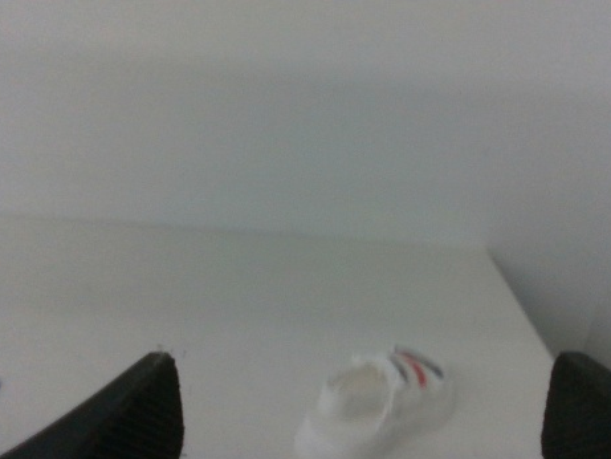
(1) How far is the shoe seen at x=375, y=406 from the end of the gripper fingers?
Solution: 28.6 centimetres
